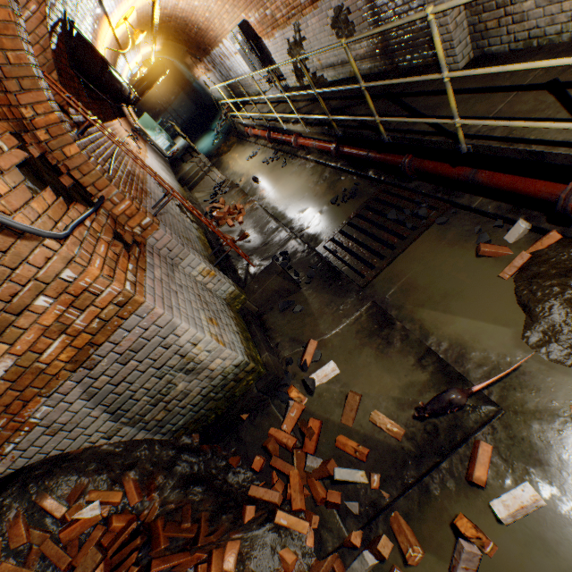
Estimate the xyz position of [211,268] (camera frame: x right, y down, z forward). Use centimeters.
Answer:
(-100, -23, 382)

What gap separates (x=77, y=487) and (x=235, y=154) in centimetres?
1185

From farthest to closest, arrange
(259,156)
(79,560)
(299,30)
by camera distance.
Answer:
1. (259,156)
2. (299,30)
3. (79,560)

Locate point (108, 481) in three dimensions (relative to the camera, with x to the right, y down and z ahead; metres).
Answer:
(-1.64, 1.80, 2.64)

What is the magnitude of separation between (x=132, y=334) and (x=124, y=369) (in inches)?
15.1

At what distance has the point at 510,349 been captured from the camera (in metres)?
2.59

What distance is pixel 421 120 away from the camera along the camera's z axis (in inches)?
125

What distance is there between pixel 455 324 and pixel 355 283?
4.71 feet

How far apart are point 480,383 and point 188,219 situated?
6073mm

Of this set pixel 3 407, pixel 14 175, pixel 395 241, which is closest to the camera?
pixel 14 175

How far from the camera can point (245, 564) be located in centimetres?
223

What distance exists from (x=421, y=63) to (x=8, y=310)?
5.86 m

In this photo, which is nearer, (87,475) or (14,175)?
(14,175)

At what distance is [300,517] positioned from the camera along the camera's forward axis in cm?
262

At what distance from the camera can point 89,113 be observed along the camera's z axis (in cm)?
378

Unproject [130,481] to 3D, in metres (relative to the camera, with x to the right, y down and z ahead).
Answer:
(-1.50, 1.88, 2.75)

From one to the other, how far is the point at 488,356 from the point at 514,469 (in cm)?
91

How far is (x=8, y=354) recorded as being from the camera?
203cm

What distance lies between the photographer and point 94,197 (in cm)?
278

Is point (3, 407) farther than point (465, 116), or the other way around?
point (465, 116)

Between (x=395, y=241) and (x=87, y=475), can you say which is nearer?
(x=87, y=475)

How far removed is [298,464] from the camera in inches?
113

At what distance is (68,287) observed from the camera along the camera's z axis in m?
1.96
